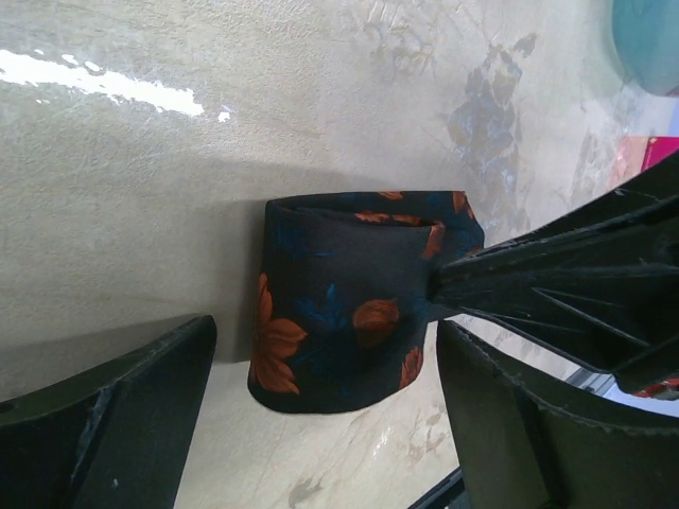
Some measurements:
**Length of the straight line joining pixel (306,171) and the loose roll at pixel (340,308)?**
Roughly 6.2 centimeters in a straight line.

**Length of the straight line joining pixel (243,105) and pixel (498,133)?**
Roughly 18.8 centimeters in a straight line.

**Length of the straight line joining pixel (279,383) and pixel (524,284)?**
Roughly 9.4 centimeters in a straight line.

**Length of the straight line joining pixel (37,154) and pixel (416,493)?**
Roughly 31.3 centimeters in a straight line.

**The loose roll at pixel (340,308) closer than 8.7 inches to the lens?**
Yep

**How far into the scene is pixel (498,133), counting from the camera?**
Pixel (498,133) sits about 27.1 centimeters away.

